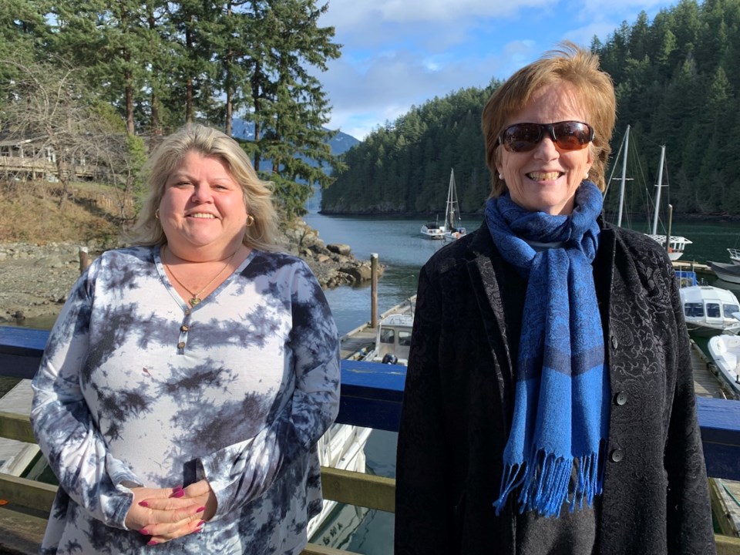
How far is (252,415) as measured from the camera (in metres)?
1.41

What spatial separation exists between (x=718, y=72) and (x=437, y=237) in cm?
4465

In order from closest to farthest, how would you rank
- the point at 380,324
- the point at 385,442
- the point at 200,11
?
the point at 385,442, the point at 380,324, the point at 200,11

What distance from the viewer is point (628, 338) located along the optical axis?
118 centimetres

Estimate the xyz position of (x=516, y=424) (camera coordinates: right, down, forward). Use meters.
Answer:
(0.32, 0.32, 1.14)

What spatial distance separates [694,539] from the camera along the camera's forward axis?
1.21m

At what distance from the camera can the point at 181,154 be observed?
5.09 feet

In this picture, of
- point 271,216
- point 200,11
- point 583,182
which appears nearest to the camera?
point 583,182

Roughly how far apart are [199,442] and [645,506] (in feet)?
3.52

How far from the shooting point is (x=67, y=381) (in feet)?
4.72

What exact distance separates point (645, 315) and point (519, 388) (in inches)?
13.2

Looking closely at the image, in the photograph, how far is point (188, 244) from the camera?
1.53m

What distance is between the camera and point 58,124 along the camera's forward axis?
18.6m

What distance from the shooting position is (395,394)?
158 cm

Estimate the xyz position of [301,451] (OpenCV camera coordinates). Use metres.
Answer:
(-0.18, 0.46, 1.39)

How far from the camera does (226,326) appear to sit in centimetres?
143

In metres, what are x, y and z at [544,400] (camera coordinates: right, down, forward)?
(0.37, 0.26, 1.13)

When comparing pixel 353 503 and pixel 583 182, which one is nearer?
pixel 583 182

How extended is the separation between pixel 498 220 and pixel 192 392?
35.5 inches

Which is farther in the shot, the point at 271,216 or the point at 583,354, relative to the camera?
the point at 271,216

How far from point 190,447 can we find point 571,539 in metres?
0.95

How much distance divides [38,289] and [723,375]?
795 inches
